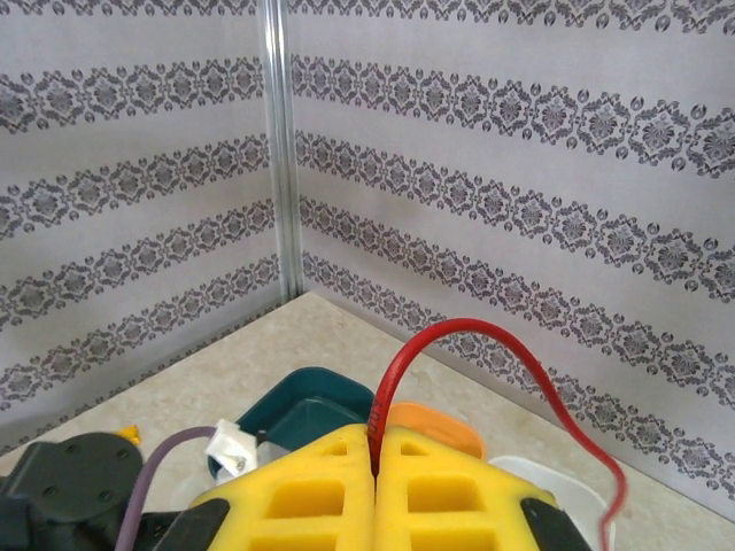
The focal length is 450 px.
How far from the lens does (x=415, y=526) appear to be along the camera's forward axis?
0.059m

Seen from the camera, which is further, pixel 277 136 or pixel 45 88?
pixel 277 136

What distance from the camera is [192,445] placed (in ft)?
2.268

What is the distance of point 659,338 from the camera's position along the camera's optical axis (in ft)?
1.909

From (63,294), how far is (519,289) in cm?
71.2

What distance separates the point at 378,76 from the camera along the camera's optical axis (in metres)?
0.713

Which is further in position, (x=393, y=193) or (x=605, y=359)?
(x=393, y=193)

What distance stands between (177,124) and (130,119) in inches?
3.00

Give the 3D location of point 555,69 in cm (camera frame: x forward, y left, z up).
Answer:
(54.5, -22.8, 25.7)

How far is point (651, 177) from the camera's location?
521mm

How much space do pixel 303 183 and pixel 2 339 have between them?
1.866ft

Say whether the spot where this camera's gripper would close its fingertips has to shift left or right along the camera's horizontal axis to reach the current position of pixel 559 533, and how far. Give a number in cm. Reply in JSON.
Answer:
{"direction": "right", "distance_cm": 2.3}

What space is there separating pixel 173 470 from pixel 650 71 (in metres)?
0.795

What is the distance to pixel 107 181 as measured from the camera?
69.1 centimetres

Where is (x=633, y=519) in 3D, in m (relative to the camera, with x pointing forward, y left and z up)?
(0.605, -0.360, -0.324)

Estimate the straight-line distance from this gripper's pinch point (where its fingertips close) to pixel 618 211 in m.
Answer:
0.573

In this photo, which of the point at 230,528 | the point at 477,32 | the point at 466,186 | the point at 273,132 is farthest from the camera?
the point at 273,132

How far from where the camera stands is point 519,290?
696mm

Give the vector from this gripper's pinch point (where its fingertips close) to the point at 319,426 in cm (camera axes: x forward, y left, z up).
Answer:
(63.4, 7.8, -20.0)

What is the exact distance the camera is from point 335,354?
34.76 inches

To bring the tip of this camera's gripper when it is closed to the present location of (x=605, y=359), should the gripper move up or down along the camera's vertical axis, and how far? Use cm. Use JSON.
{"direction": "down", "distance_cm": 7.9}

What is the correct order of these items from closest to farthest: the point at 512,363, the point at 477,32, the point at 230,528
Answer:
the point at 230,528, the point at 477,32, the point at 512,363

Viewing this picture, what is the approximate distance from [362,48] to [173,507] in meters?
0.731

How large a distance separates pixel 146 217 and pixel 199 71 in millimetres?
257

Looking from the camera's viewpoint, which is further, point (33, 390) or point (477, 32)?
point (33, 390)

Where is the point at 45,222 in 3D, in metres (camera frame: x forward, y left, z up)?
(0.647, 0.467, 0.084)

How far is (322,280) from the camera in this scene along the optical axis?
1024 mm
